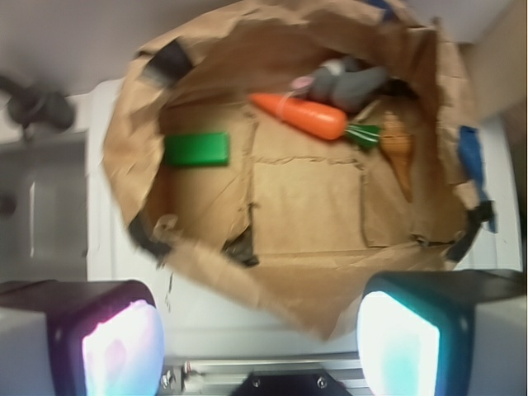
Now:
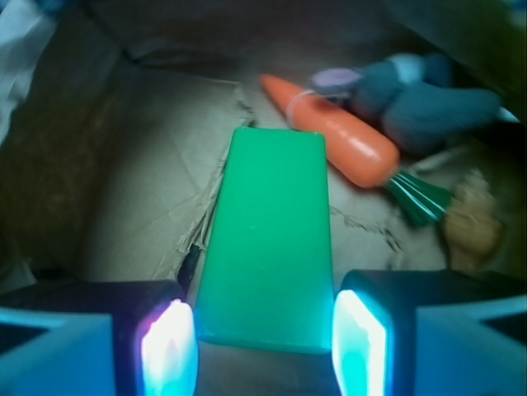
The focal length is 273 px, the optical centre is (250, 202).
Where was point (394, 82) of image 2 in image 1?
[330, 76]
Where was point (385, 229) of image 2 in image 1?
[353, 159]
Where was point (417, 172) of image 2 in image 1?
[358, 121]
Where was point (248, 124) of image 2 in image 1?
[253, 125]
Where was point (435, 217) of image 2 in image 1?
[374, 140]
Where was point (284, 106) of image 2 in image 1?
[273, 109]
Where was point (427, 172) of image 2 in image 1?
[363, 120]
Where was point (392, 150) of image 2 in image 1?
[341, 113]
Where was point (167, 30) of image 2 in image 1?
[188, 81]
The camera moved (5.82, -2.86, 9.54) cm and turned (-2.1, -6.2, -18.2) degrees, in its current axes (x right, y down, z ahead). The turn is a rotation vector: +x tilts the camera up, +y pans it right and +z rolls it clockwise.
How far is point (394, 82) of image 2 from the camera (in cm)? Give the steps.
Match in image 1: (330, 76)
Lens distortion: too large to triangulate
Depth by eye ≈ 12.4 cm
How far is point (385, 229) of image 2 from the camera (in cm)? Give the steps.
Match in image 1: (353, 159)
Lens distortion: small
With the camera's turn undone = (353, 159) rotated by (2.1, 6.2, 18.2) degrees = (399, 188)
Shift in y = 188 − 229 = -41 px
Pixels from centre = 188 − 202 = -14 px
Depth = (focal length × move down − pixels from centre × move ahead) / shift = (273 × (-2.86) − (-14) × 9.54) / (-41) = (-780.78 − (-133.56)) / (-41) = -647.22 / (-41) = 15.8 cm
